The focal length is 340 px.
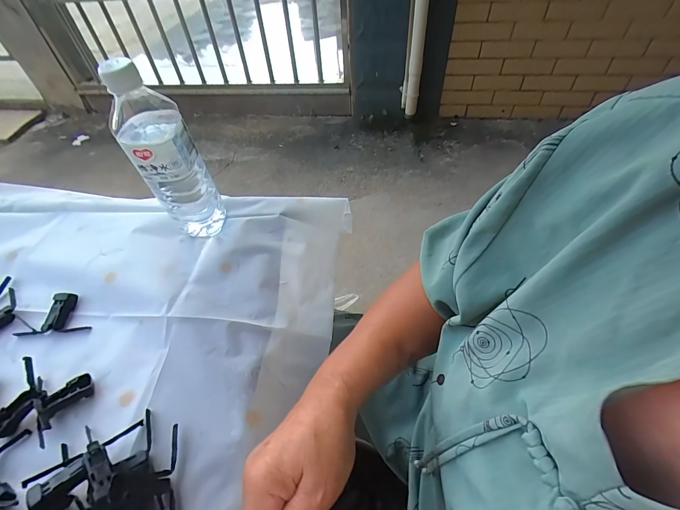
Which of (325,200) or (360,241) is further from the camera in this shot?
(360,241)

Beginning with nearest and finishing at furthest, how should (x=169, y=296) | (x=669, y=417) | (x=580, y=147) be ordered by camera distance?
(x=669, y=417) → (x=580, y=147) → (x=169, y=296)

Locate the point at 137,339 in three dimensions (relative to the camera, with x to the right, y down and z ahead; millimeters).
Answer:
(-219, 92, 365)

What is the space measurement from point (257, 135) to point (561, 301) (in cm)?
160.3

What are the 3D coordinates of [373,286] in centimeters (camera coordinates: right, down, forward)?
(10.1, 9.5, 102.2)

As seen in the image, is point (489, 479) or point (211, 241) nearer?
point (489, 479)

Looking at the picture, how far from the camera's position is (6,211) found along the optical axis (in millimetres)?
513

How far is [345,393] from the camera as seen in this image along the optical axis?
25.2 centimetres

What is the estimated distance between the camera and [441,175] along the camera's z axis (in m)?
1.31

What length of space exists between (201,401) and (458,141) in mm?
1398

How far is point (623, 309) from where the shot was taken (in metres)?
0.17

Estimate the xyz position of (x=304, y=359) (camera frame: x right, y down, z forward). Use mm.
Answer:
(-37, 111, 359)

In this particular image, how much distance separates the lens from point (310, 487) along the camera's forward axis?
21.3cm

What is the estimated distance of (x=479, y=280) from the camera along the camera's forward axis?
0.25 metres

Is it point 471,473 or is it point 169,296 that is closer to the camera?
point 471,473

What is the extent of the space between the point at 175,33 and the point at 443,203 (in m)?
1.55

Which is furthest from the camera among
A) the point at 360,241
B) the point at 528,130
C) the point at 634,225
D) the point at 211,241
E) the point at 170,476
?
the point at 528,130

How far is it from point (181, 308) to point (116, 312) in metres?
0.08

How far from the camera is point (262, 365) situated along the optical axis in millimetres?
342

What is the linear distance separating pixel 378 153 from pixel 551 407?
1329mm

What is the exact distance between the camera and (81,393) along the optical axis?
325 mm

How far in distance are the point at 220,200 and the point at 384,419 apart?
357 mm

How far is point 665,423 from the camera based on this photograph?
0.15 m
